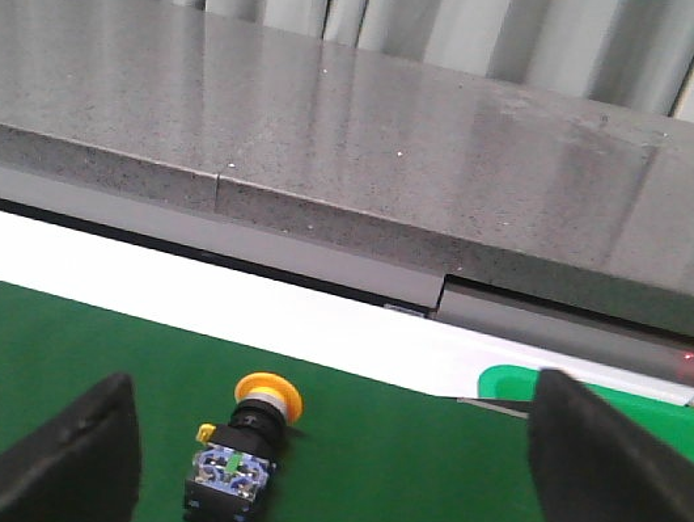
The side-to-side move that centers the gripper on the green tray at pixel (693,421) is 0.26 m right.
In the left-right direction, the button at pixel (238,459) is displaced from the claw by 0.05 m left.
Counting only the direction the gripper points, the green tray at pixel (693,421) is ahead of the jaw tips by 0.30 m.
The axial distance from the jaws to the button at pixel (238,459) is 0.15 m.
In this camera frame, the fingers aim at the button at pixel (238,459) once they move down.
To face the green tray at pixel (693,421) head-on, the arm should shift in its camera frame down.
